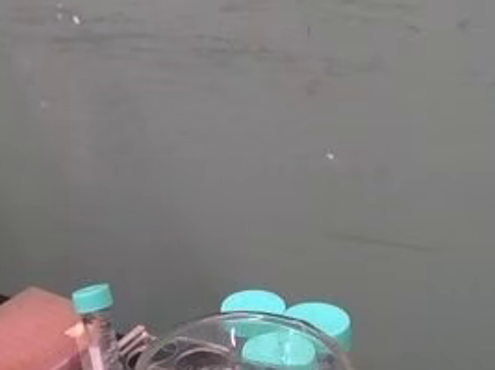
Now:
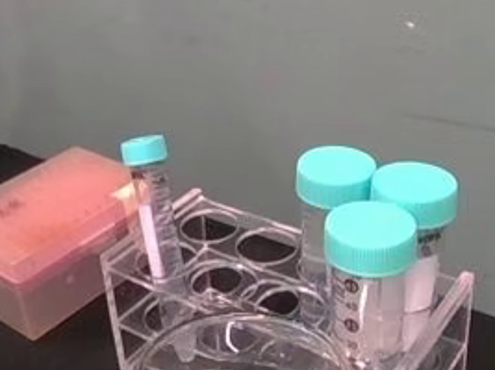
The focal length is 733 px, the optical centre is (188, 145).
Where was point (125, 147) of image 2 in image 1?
[76, 296]
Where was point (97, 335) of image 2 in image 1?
out of view
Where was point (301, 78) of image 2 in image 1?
[238, 205]
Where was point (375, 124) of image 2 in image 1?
[307, 245]
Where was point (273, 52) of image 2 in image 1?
[212, 182]
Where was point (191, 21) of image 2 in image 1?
[136, 154]
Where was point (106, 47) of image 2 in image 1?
[58, 178]
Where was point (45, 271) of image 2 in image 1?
out of view
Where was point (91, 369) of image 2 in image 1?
out of view
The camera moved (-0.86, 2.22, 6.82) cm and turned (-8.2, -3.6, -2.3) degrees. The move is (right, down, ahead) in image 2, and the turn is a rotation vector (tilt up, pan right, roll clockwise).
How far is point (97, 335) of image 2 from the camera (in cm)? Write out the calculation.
In image 1: out of view, so can't triangulate
Depth by eye ≈ 41.1 cm
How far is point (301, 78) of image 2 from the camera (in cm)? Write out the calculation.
In image 1: (238, 205)
Lens distortion: small
Without the rotation = (238, 205) rotated by (8.2, 3.6, 2.3) degrees = (284, 103)
Shift in y = 103 - 78 = 25 px
Pixels from centre = 103 - 145 = -42 px
Depth = (focal length · move down - pixels from centre · move ahead) / shift = (733 · 2.22 - (-42) · 6.82) / 25 = (1627.26 - (-286.44)) / 25 = 1913.7 / 25 = 76.5 cm
